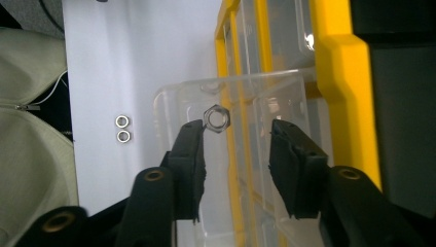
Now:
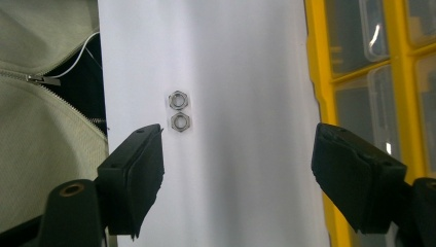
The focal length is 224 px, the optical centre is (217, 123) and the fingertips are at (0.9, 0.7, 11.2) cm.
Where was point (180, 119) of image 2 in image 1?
[124, 134]
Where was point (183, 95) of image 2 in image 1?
[126, 118]
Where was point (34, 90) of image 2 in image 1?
[21, 114]
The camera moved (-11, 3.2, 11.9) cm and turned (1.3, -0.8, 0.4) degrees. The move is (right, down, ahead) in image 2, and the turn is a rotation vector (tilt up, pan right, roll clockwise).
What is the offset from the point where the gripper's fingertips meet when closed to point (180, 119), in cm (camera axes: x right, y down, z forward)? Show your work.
Match in image 1: (124, 134)
Lens distortion: small
Without the rotation = (124, 134) rotated by (-1.3, 0.8, -0.4) degrees = (128, 140)
Shift in x = 128 − 180 = -52 px
Pixels from centre = 128 − 217 = -89 px
Depth = (focal length × move right − pixels from centre × move ahead) / shift = (224 × (-11) − (-89) × 11.9) / (-52) = (-2464 − (-1059.1)) / (-52) = -1404.9 / (-52) = 27.0 cm
Right of the camera = (x − centre x) × depth / focal length = (180 − 217) × 27.0 / 224 = -4.5 cm
Down from the camera = (y − centre y) × depth / focal length = (119 − 123) × 27.0 / 224 = -0.5 cm
Offset = (right, down, depth) − fingertips = (-4.5, -0.5, 27.0) − (0.9, 0.7, 11.2) = (-5.4, -1.2, 15.8) cm
Between the fingers? no
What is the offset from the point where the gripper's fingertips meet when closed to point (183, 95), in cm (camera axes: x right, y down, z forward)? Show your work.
Match in image 1: (126, 118)
Lens distortion: small
Without the rotation = (126, 118) rotated by (-1.3, 0.8, -0.4) degrees = (130, 124)
Shift in x = 130 − 183 = -53 px
Pixels from centre = 130 − 217 = -87 px
Depth = (focal length × move right − pixels from centre × move ahead) / shift = (224 × (-11) − (-87) × 11.9) / (-53) = (-2464 − (-1035.3)) / (-53) = -1428.7 / (-53) = 27.0 cm
Right of the camera = (x − centre x) × depth / focal length = (183 − 217) × 27.0 / 224 = -4.1 cm
Down from the camera = (y − centre y) × depth / focal length = (95 − 123) × 27.0 / 224 = -3.4 cm
Offset = (right, down, depth) − fingertips = (-4.1, -3.4, 27.0) − (0.9, 0.7, 11.2) = (-5.0, -4.1, 15.8) cm
Between the fingers? no
